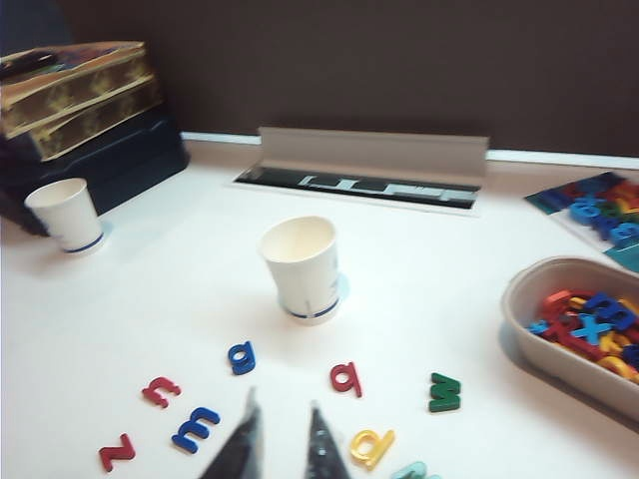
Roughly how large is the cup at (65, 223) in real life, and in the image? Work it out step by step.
Actual size ≈ 9.8 cm
Endpoints: (52, 183), (75, 253)
Size in pixels = √((75 - 52)² + (253 - 183)²) = 74 px
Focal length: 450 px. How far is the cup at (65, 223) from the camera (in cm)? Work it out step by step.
Distance from the camera = focal length × actual size / size in pixels = 450 × 9.8 / 74 = 59.6 cm
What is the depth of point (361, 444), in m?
0.325
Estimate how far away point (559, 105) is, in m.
0.570
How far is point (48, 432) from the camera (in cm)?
37.3
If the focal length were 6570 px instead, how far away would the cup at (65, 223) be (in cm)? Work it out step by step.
Distance from the camera = focal length × actual size / size in pixels = 6570 × 9.8 / 74 = 870.1 cm
